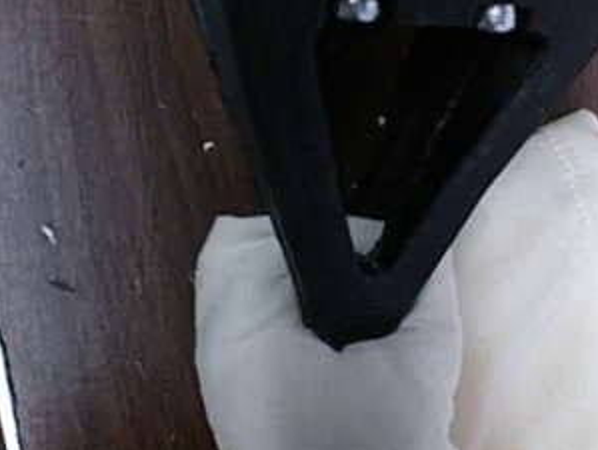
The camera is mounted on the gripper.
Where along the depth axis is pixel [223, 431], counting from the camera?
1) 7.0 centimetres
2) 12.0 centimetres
2
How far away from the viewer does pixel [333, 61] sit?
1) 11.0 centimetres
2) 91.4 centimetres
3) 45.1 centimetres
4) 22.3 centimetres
1
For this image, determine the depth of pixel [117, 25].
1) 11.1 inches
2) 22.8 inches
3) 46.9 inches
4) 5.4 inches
4
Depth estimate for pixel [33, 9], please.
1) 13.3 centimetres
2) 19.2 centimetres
1
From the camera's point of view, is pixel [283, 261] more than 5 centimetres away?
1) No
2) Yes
2
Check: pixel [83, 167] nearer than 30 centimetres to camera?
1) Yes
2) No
1
